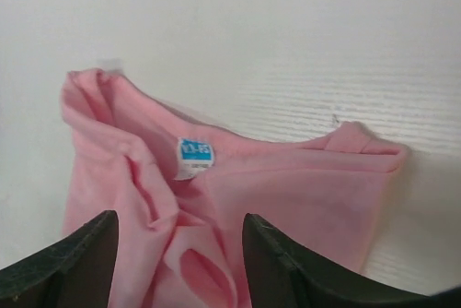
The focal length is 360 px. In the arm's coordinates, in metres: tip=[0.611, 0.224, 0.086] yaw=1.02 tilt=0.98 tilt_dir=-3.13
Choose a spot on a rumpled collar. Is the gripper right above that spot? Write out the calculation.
Rumpled collar: at (281, 185)
Going straight down, the gripper lands at: (253, 201)
Error right in the picture ~ 0.016 m
Error up in the picture ~ 0.010 m
Picture right, in the arm's axes = (cos(yaw), sin(yaw)) = (cos(1.02), sin(1.02)) = (0.523, 0.852)
Picture up, in the arm's axes = (-sin(yaw), cos(yaw)) = (-0.852, 0.523)
Move = error right * picture right + error up * picture up = 0.016 * (0.523, 0.852) + 0.010 * (-0.852, 0.523) = (0.000, 0.019) m
Goal = tip + move = (0.611, 0.224) + (0.000, 0.019) = (0.611, 0.243) m
Length of the move = sqrt(0.000**2 + 0.019**2) = 0.019 m
Lined up (within 0.02 m)? 0.019 < 0.02, so yes
